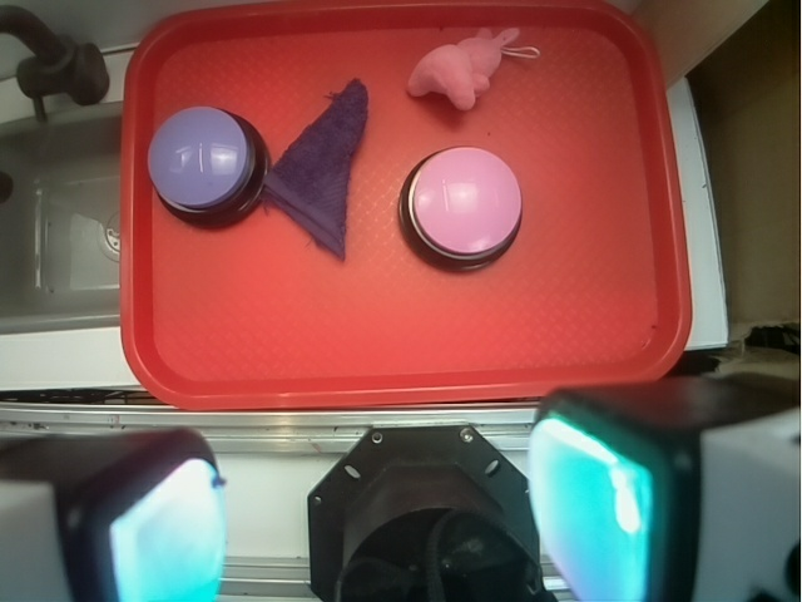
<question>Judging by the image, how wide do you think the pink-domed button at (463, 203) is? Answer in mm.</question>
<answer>That'd be about 76 millimetres.</answer>
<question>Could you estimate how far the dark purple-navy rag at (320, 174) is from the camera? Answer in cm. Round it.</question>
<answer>Around 29 centimetres.</answer>
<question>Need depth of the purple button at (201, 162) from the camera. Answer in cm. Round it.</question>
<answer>That's 28 centimetres.</answer>
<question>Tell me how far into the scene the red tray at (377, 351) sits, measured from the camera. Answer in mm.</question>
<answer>Approximately 298 millimetres.</answer>
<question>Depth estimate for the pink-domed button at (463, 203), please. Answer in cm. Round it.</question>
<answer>Approximately 27 centimetres.</answer>
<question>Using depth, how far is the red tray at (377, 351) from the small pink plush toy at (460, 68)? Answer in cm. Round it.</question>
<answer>I'd say 20 centimetres.</answer>
